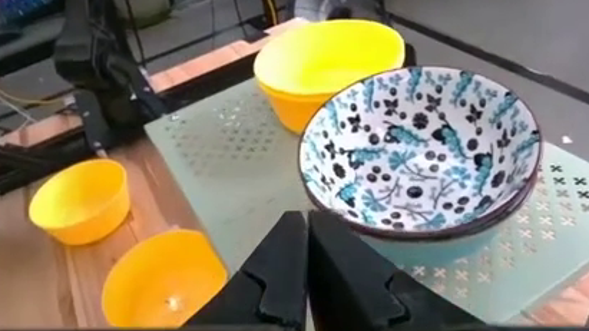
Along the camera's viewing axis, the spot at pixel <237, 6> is 133.7in out.
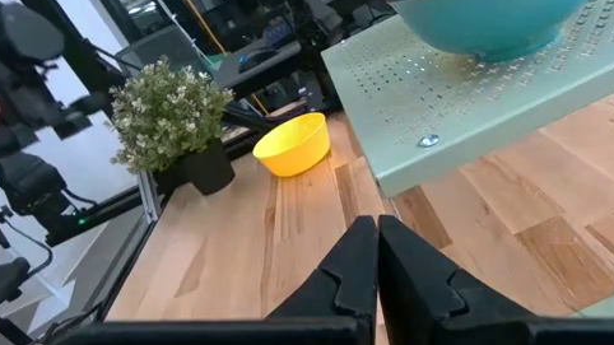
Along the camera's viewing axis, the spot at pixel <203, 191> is 27.9in out.
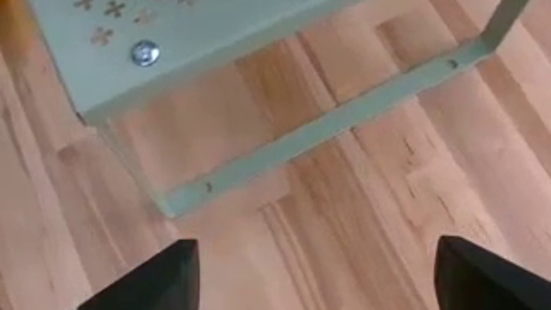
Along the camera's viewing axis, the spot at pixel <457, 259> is 3.7in out.
